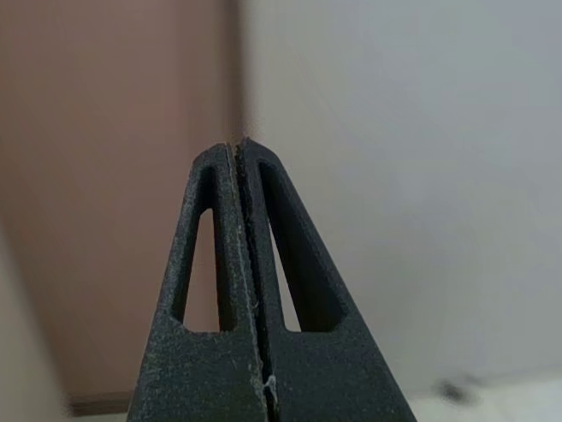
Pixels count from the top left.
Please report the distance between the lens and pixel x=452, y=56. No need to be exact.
562 mm
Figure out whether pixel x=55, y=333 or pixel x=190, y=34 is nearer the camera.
Pixel x=190, y=34
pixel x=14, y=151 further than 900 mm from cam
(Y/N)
N
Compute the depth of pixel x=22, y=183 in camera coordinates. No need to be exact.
628 mm
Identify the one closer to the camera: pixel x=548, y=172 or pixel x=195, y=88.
Pixel x=195, y=88
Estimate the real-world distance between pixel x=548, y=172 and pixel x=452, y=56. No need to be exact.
207 mm
